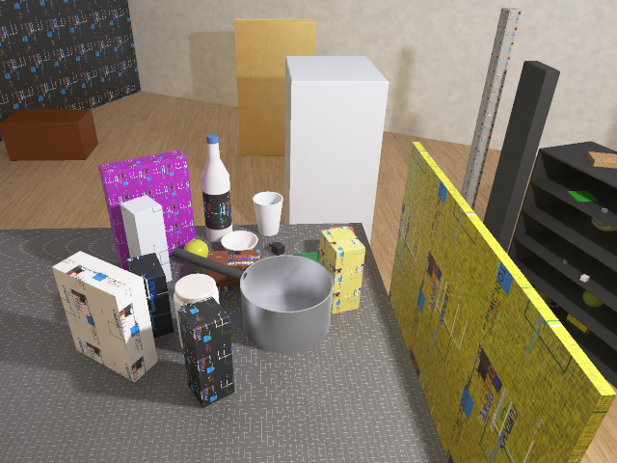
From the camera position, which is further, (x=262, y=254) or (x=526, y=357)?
(x=262, y=254)

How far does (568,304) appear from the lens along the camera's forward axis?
2.00 m

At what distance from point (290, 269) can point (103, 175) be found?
1.584 ft

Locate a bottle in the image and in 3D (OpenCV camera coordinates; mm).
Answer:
(216, 193), at (-247, -102, 1285)

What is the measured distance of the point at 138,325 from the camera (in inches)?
35.07

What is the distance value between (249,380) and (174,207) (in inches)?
20.10

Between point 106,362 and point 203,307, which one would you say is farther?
point 106,362

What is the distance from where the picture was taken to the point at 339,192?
221.9 centimetres

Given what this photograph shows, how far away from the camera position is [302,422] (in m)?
0.87

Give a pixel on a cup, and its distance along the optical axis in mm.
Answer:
(268, 213), 1351 mm

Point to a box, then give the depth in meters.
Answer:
[156,184], 1.178 meters

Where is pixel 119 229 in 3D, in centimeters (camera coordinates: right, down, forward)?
(-46.7, -0.6, 117.7)

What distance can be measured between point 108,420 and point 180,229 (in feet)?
1.78

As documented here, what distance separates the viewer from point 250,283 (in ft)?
3.58

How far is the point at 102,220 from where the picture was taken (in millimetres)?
2729

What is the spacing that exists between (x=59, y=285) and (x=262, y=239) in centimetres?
59.5

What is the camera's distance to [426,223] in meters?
1.26

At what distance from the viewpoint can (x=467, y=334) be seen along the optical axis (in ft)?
3.37

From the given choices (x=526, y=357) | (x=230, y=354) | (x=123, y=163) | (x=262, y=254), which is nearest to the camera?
(x=526, y=357)

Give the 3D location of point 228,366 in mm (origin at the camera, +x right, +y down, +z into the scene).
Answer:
(-145, 244, 875)
